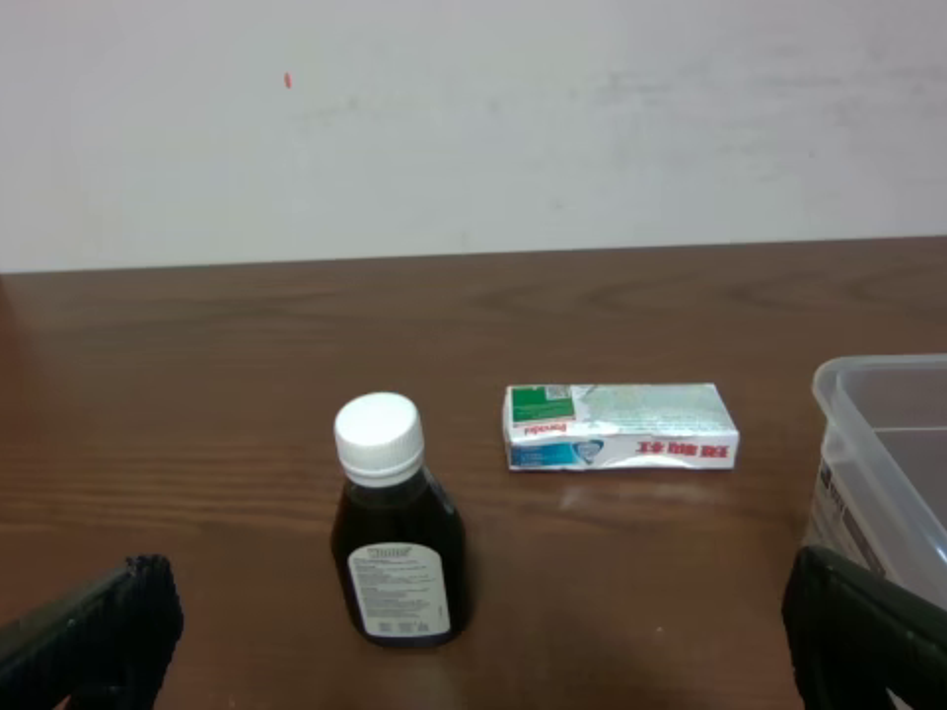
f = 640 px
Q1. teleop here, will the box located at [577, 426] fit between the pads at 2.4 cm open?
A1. no

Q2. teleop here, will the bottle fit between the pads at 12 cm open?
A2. yes

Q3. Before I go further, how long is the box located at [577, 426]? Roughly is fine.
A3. 12 cm

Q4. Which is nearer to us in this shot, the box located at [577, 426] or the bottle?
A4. the bottle

